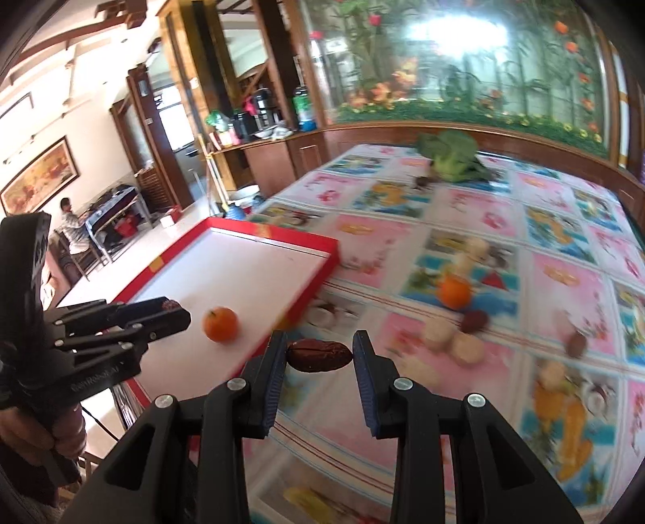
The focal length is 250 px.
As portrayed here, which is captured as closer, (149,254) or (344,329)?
(344,329)

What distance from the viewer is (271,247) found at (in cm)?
32.6

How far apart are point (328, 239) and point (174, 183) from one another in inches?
140.45

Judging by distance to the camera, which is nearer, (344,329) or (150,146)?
(344,329)

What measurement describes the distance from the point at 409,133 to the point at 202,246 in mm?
1163

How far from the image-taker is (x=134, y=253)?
2433 mm

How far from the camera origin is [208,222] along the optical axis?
1.265ft

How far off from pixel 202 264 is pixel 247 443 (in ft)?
0.830

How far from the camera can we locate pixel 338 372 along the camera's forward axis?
0.181m

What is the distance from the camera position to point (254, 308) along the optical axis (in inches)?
9.68

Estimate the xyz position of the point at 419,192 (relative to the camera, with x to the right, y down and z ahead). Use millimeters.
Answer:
(169, -134, 379)

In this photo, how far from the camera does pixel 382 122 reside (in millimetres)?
1108

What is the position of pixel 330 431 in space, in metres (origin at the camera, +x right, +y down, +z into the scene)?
(0.007, 0.109, 0.146)

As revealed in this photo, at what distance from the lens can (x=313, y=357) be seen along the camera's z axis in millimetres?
111

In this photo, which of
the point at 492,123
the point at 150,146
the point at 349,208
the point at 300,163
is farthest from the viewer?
the point at 150,146

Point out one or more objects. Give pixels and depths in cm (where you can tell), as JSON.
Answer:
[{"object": "brown round fruit", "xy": [576, 344]}, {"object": "green leafy vegetable", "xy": [451, 155], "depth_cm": 35.9}, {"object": "patterned tablecloth", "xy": [524, 226], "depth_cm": 25.5}, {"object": "date", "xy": [474, 321], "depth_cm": 17.0}]

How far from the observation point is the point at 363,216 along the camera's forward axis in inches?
13.83
